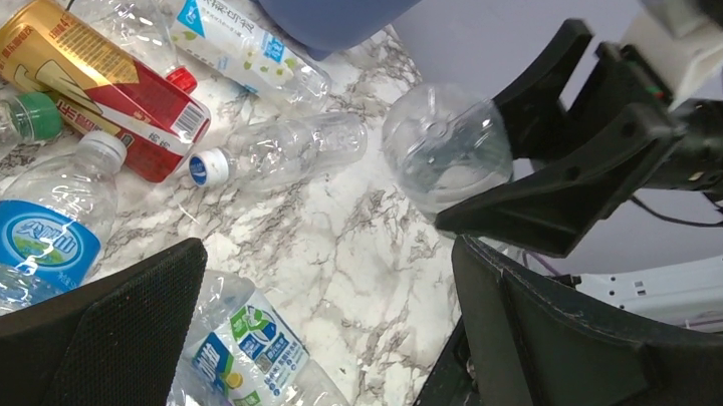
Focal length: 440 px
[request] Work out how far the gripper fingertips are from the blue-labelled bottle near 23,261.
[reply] approximately 7.4 inches
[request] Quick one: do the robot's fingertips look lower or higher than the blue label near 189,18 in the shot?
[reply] lower
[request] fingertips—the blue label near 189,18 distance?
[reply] approximately 13.3 inches
